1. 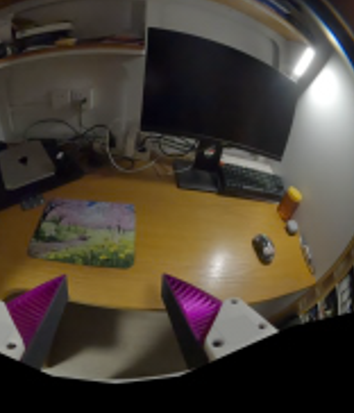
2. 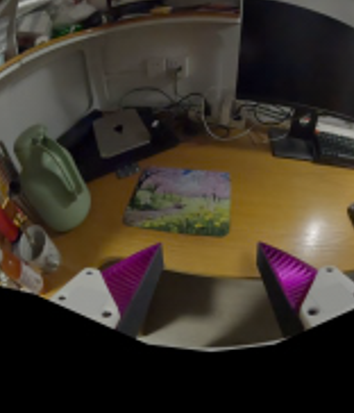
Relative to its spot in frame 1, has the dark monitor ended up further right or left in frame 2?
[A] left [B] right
[B]

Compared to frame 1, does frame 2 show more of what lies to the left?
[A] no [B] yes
[B]

